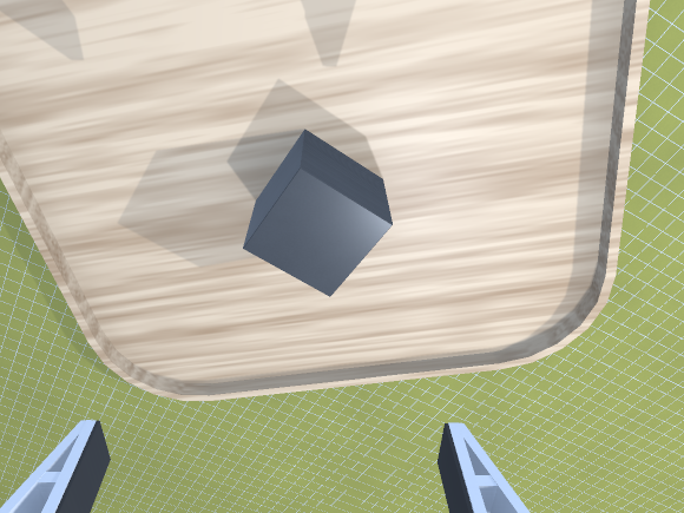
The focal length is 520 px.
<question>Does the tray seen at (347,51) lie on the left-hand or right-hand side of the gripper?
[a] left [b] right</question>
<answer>b</answer>
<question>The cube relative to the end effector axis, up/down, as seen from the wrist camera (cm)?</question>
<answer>up: 1.8 centimeters</answer>
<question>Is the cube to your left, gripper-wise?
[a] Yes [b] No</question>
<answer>b</answer>
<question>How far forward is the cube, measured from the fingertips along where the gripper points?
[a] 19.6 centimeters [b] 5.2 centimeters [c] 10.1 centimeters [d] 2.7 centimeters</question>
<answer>c</answer>
